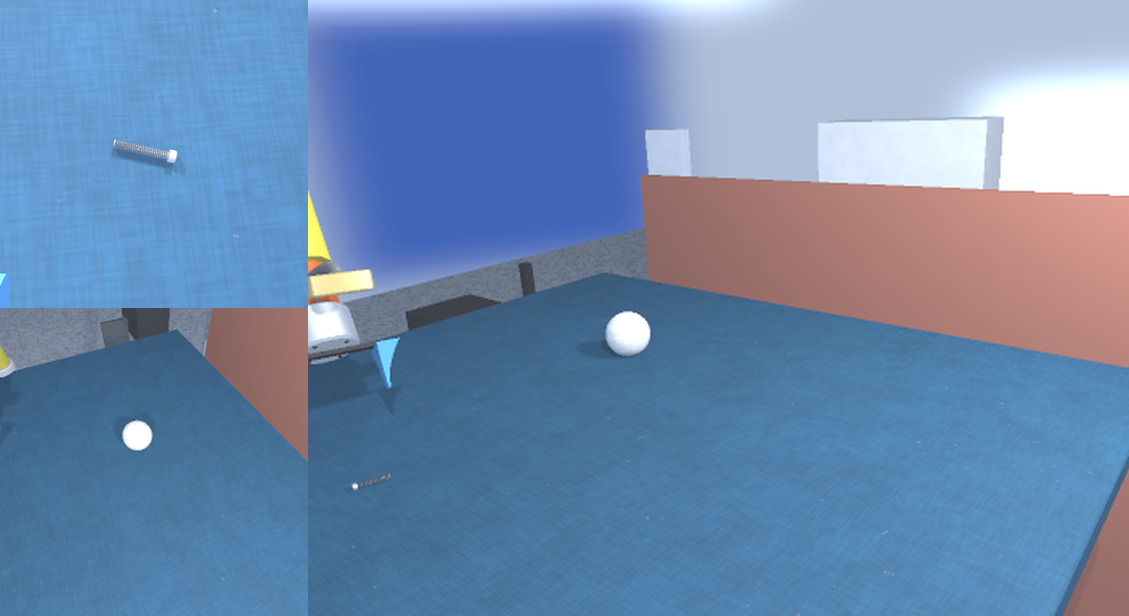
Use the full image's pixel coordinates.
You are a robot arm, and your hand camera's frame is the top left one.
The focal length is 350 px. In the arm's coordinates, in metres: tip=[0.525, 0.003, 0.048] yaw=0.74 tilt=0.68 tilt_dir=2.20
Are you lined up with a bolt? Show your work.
Bolt: pixel (149, 151)
Going straight down, the gripper lands at: (133, 267)
Error right in the picture ~ 0.012 m
Error up in the picture ~ 0.066 m
Picture right, in the arm's axes = (cos(yaw), sin(yaw)) = (cos(0.74), sin(0.74)) = (0.738, 0.674)
Picture up, in the arm's axes = (-sin(yaw), cos(yaw)) = (-0.674, 0.738)
Move = error right * picture right + error up * picture up = 0.012 * (0.738, 0.674) + 0.066 * (-0.674, 0.738) = (-0.036, 0.057) m
Target = tip + move = (0.525, 0.003) + (-0.036, 0.057) = (0.489, 0.060) m
Length of the move = sqrt((-0.036)**2 + 0.057**2) = 0.067 m
Lined up (within 0.02 m)? 0.067 >= 0.02, so no
